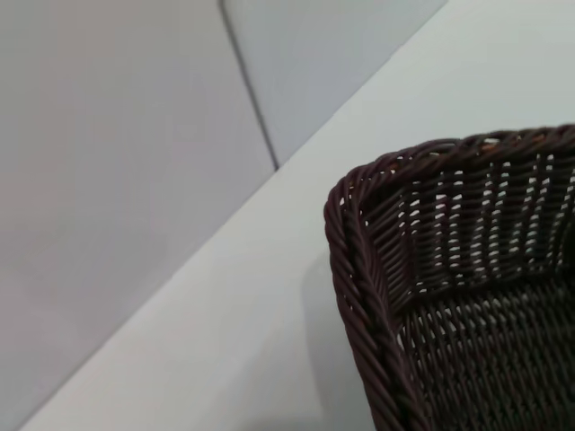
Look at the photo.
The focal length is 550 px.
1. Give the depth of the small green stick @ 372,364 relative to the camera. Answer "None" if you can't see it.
None
2. At which pixel can you see the table, and how far away, in cm? Answer "None" if you can't see it.
225,306, 41.9 centimeters
